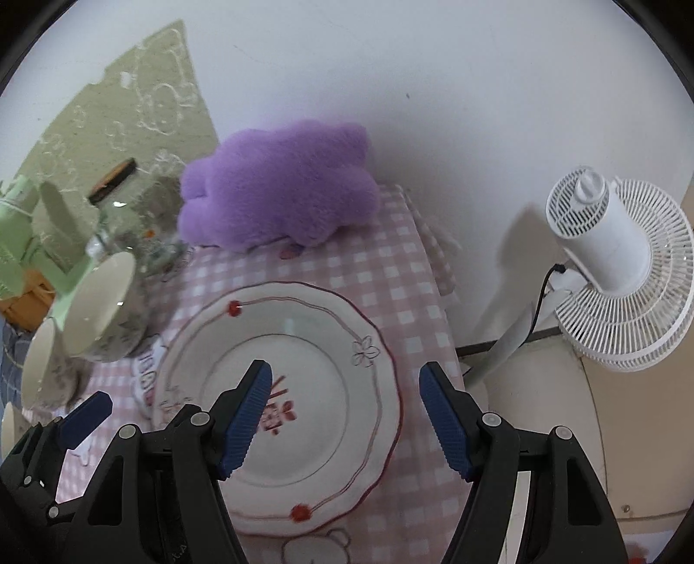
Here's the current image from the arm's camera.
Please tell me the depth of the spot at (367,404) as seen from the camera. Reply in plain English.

The estimated depth of the spot at (367,404) from the camera is 5.9 inches.

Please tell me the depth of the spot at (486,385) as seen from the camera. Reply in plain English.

The estimated depth of the spot at (486,385) from the camera is 33.1 inches.

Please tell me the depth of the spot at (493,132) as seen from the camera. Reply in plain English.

The estimated depth of the spot at (493,132) from the camera is 10.4 inches.

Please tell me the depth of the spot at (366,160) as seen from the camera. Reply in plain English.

The estimated depth of the spot at (366,160) from the camera is 9.9 inches.

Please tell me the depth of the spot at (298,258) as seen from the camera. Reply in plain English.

The estimated depth of the spot at (298,258) from the camera is 10.2 inches.

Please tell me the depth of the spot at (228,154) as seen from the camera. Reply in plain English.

The estimated depth of the spot at (228,154) from the camera is 8.8 inches.

